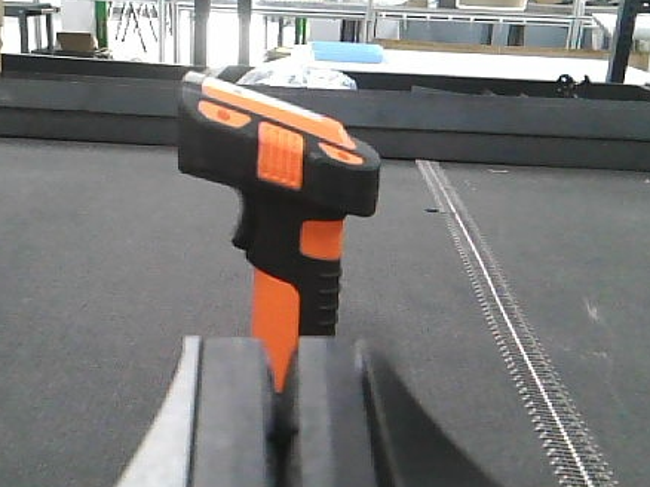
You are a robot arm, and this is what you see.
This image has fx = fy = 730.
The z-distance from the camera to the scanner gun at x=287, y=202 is 345 mm.
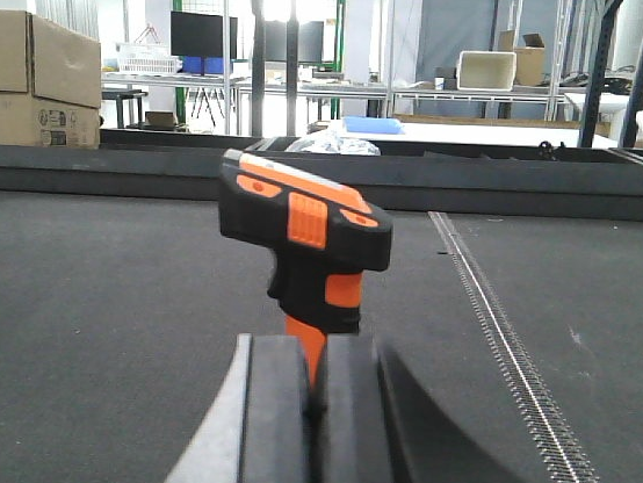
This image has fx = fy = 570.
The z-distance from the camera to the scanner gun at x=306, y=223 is 303 mm.
